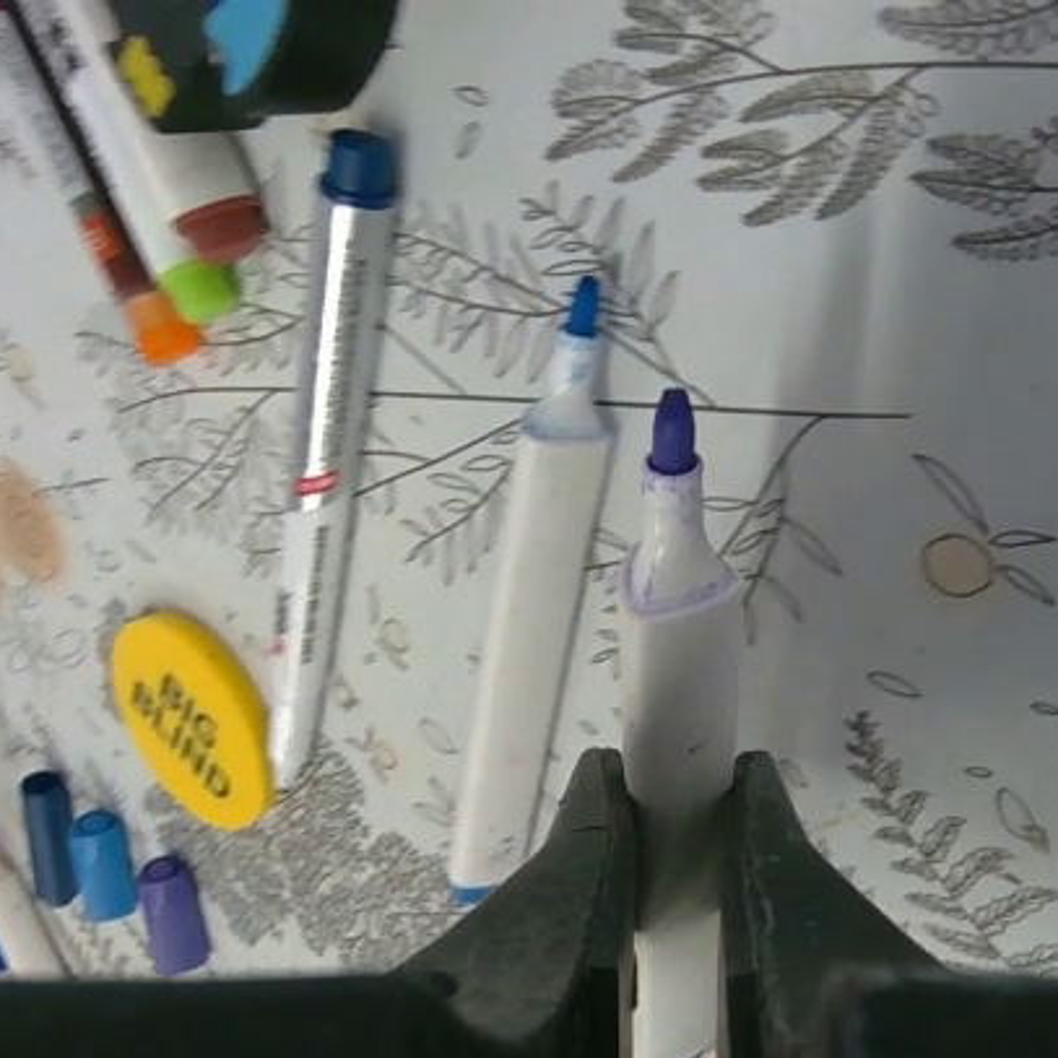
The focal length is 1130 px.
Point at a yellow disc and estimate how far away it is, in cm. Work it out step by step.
Location: (191, 700)
Opposite edges: (139, 620), (256, 816)
Span in the image = sqrt((256 - 139)**2 + (816 - 620)**2) = 228 px
True span ~ 4.8 cm
Depth = focal length * true span / span in the image = 1130 * 4.8 / 228 = 23.8 cm
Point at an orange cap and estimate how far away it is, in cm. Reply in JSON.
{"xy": [167, 336], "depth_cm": 19.1}
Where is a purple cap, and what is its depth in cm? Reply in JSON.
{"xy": [167, 877], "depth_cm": 27.5}
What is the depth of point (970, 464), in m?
0.126
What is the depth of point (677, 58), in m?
0.127
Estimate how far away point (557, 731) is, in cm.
18.3
